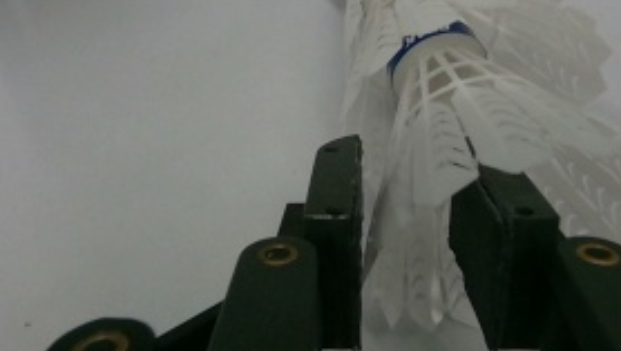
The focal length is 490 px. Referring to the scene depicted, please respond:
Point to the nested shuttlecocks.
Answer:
(452, 68)

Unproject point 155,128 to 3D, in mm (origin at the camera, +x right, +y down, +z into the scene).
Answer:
(-47, -15, 154)

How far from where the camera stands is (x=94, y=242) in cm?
13.8

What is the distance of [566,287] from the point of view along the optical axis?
6.2 centimetres

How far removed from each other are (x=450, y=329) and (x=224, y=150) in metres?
0.080

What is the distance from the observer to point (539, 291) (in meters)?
0.070

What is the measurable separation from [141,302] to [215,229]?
25 mm

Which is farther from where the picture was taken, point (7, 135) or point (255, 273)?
point (7, 135)

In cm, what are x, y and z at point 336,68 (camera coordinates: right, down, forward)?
(0.9, -3.5, 15.9)

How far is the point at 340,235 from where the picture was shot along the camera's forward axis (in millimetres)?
73

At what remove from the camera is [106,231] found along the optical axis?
14.0 centimetres

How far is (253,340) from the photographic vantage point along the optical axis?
0.056m

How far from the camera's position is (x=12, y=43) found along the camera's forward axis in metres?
0.178

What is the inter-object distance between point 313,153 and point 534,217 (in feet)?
0.278

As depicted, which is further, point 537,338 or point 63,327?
point 63,327

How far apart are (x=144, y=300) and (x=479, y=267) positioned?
88 millimetres

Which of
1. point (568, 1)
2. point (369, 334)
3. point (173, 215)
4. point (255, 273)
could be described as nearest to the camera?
point (255, 273)

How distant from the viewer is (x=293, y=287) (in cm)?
6.4
